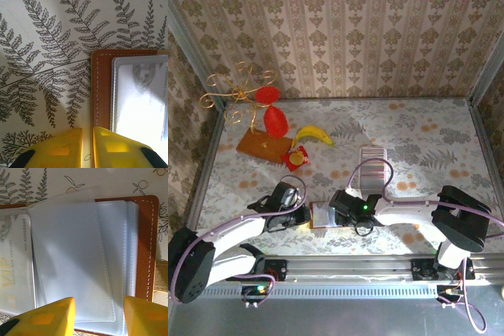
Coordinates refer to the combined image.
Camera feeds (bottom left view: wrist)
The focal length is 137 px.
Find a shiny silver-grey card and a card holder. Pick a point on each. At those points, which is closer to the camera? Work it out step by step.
Shiny silver-grey card: pixel (9, 270), depth ≈ 11.8 cm
Card holder: pixel (146, 238), depth ≈ 8.8 cm
Compare the depths: 8.8 < 11.8
Answer: card holder
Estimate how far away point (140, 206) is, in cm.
8.7
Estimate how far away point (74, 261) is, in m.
0.101
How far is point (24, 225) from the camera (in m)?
0.108
